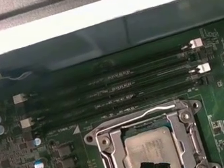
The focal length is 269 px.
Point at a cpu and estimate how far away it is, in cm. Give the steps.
Pixel: (151, 151)
Edge pixels: (125, 164), (176, 149)
Span in pixels = sqrt((176 - 125)**2 + (164 - 149)**2) = 53 px
True span ~ 4.3 cm
Depth = focal length * true span / span in pixels = 269 * 4.3 / 53 = 21.8 cm
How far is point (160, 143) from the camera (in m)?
0.218
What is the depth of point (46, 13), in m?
0.080
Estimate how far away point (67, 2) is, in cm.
8.0
